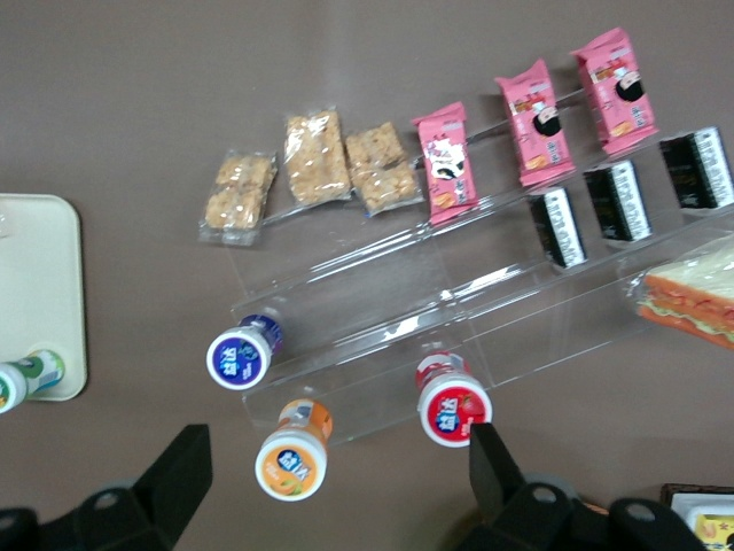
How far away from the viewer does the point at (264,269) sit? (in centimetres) 56.1 centimetres
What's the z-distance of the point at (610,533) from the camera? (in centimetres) 9.1 centimetres
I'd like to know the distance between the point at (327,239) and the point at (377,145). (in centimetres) 13.0 centimetres
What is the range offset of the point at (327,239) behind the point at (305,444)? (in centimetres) 21.1 centimetres
